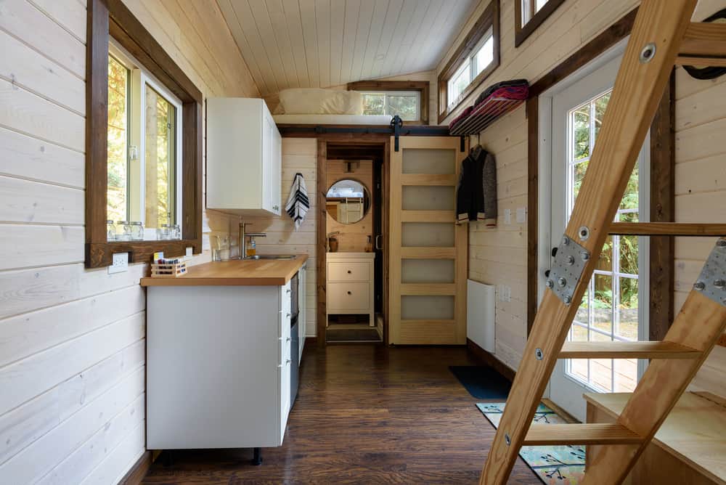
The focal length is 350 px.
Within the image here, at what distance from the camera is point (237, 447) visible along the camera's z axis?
5.33ft

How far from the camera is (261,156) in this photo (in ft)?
7.75

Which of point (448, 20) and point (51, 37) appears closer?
point (51, 37)

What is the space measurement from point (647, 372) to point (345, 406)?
1.78 meters

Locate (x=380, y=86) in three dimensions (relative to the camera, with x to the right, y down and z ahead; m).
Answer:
(0.21, -1.96, 4.39)

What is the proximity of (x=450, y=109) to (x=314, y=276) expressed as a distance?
2311 mm

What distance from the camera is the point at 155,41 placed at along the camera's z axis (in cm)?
162

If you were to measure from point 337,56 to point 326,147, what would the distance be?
0.98 meters

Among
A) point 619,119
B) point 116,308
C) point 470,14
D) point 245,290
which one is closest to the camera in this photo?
point 619,119

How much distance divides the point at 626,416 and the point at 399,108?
422 cm

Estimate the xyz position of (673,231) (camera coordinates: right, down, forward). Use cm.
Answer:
(52, -2, 58)

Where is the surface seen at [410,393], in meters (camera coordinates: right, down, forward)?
(0.33, 1.04, 2.42)

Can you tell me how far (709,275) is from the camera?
2.43 ft

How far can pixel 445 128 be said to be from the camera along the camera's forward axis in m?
3.42

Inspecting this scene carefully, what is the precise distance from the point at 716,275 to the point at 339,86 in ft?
14.1

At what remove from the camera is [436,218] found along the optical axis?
11.4 ft

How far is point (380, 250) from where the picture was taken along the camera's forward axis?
183 inches

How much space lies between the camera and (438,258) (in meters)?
3.46

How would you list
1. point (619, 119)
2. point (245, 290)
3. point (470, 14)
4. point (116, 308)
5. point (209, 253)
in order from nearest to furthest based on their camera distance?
point (619, 119) < point (116, 308) < point (245, 290) < point (209, 253) < point (470, 14)

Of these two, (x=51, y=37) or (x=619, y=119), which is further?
(x=51, y=37)

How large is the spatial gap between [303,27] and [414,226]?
2039mm

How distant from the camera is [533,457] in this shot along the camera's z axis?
5.60ft
